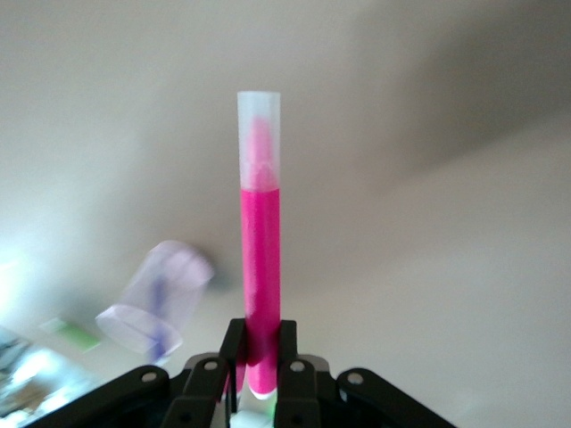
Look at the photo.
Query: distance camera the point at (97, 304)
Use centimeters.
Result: Around 66.3 cm.
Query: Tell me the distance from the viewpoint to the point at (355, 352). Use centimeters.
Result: Looks like 47.6 cm.
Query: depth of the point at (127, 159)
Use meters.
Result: The camera is 0.331 m from the point at (127, 159).
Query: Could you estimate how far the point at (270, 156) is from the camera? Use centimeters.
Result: The point at (270, 156) sits about 12.0 cm away.
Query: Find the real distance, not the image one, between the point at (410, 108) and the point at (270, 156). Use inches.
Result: approx 5.3 in
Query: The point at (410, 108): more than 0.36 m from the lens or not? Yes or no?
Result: no
